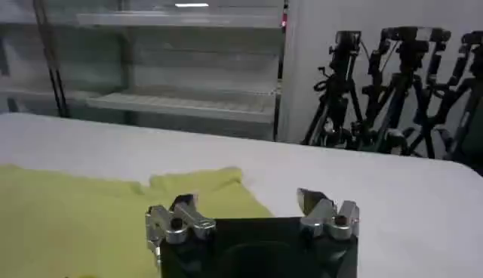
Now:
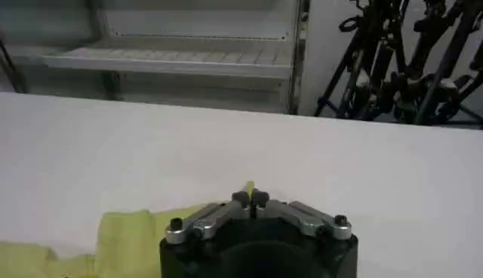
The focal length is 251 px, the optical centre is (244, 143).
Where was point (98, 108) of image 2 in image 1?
[141, 131]
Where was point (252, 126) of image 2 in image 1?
[233, 144]
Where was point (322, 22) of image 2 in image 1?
[302, 83]
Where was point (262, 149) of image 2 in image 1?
[237, 155]
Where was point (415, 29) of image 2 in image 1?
[363, 93]
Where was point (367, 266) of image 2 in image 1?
[274, 196]
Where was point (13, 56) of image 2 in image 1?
[66, 96]
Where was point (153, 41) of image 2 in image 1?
[169, 91]
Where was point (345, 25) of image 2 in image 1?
[318, 86]
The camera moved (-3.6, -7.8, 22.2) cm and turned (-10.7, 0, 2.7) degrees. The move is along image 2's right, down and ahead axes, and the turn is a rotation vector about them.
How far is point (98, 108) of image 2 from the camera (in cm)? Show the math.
In image 1: (141, 131)
Lens distortion: small
Without the rotation = (141, 131) rotated by (10.7, 0, -2.7) degrees = (137, 88)
Disparity in x = 137 - 98 = 39 px
Pixels from centre = 137 - 244 = -107 px
Depth = (focal length * move right - pixels from centre * move ahead) / disparity = (251 * (-3.6) - (-107) * 22.2) / 39 = (-903.6 - (-2375.4)) / 39 = 1471.8 / 39 = 37.7 cm
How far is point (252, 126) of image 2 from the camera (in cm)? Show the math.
In image 1: (233, 144)
Lens distortion: small
Without the rotation = (233, 144) rotated by (10.7, 0, -2.7) degrees = (232, 97)
Disparity in y = 97 - 126 = -29 px
Pixels from centre = 97 - 143 = -46 px
Depth = (focal length * move down - pixels from centre * move ahead) / disparity = (251 * (-7.8) - (-46) * 22.2) / (-29) = (-1957.8 - (-1021.2)) / (-29) = -936.6 / (-29) = 32.3 cm
